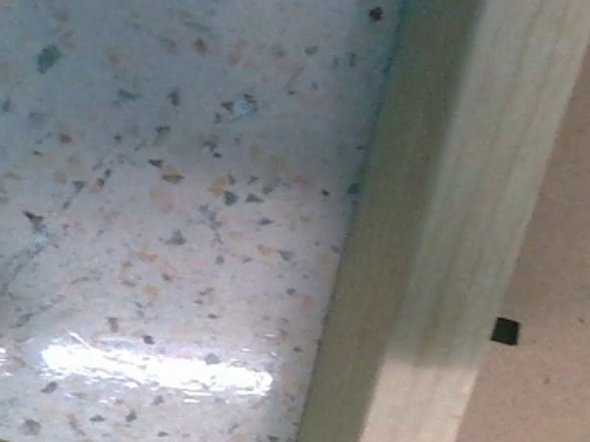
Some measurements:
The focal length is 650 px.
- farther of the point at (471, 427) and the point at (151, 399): the point at (471, 427)
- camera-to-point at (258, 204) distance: 115 millimetres
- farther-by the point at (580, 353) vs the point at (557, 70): 52 millimetres
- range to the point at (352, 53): 111 millimetres
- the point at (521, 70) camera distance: 92 millimetres
